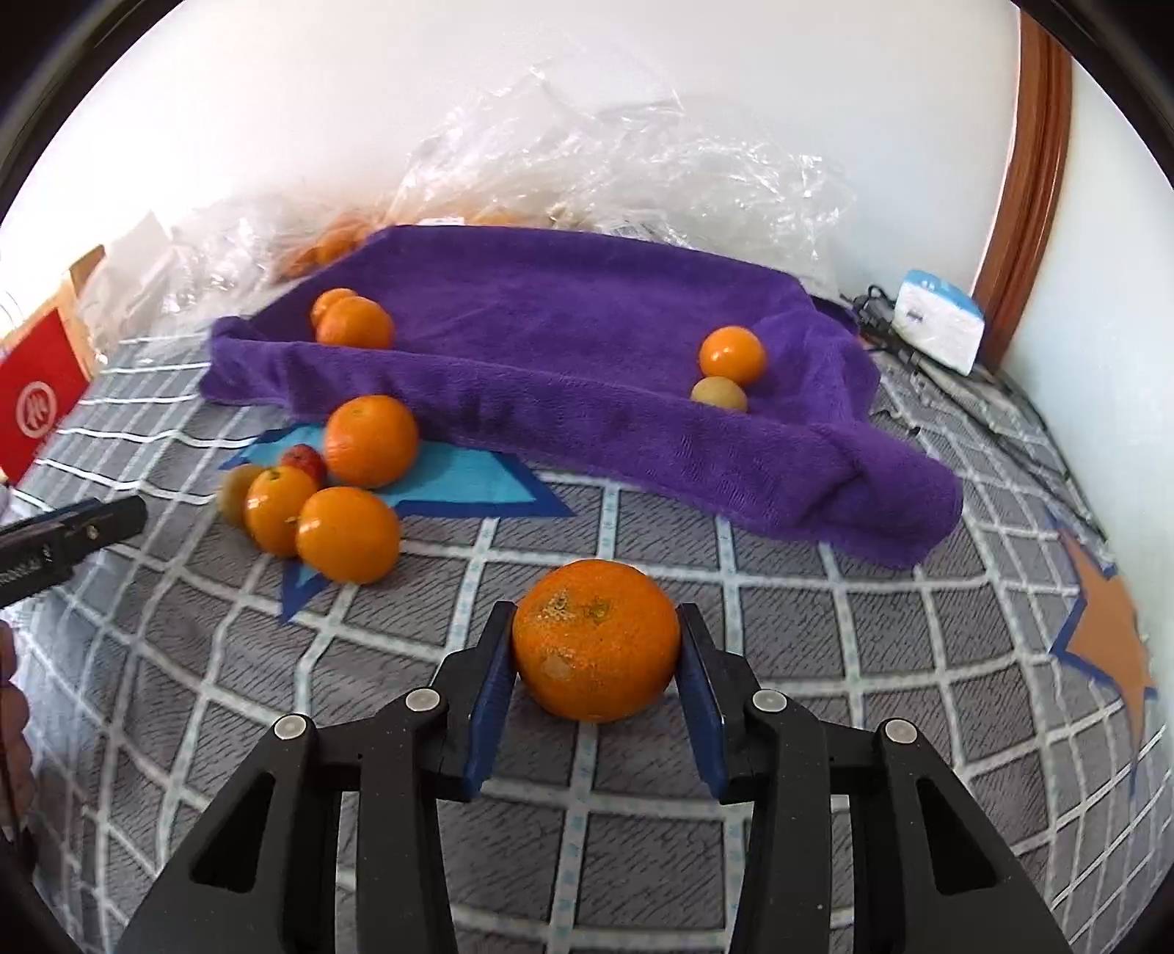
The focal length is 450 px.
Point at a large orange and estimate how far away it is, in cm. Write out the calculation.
Pixel: (596, 634)
Edge pixels: (513, 640), (679, 640)
Apparent span = 679 - 513 = 166 px
Real span ≈ 3.8 cm
Distance from the camera = focal length · real span / apparent span = 450 · 3.8 / 166 = 10.3 cm
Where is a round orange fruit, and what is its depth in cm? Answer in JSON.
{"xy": [348, 534], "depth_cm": 12.5}
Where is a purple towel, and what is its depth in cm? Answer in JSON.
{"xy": [548, 346], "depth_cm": 23.7}
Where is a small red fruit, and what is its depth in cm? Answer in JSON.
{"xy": [299, 455], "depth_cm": 15.4}
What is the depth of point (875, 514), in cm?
14.4
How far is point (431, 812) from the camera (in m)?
0.053
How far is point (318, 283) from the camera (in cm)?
24.3
